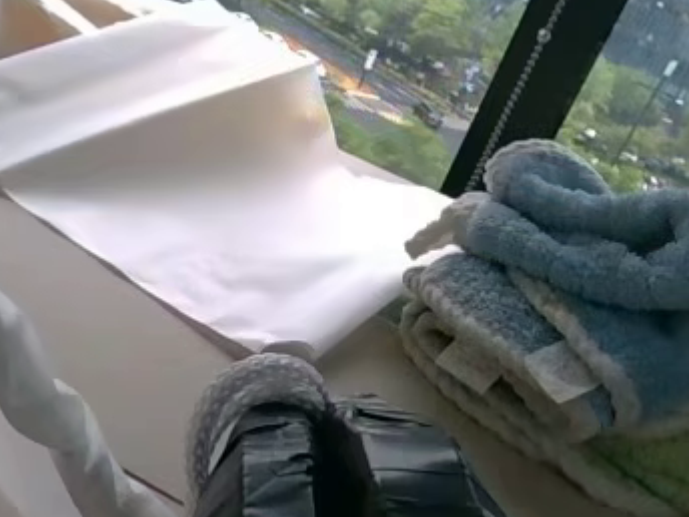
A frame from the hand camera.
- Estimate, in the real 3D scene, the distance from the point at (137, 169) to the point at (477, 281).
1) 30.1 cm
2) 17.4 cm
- 2
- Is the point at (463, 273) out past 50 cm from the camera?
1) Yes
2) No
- 2
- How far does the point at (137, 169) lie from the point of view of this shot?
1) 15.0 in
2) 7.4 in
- 1
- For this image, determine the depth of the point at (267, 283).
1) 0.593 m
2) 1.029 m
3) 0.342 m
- 3
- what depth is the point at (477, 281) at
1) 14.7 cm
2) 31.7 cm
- 2
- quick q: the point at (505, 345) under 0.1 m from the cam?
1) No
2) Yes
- 1
